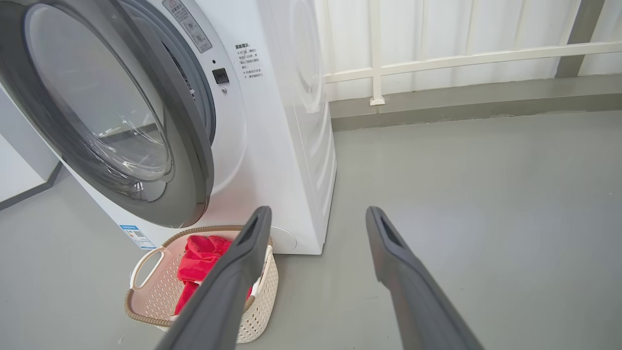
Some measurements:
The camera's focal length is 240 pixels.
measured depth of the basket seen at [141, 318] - 42.1 centimetres
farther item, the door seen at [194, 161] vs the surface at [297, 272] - the surface at [297, 272]
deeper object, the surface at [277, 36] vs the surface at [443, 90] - the surface at [443, 90]
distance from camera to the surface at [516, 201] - 62.8 centimetres
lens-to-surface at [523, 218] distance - 58.0 centimetres
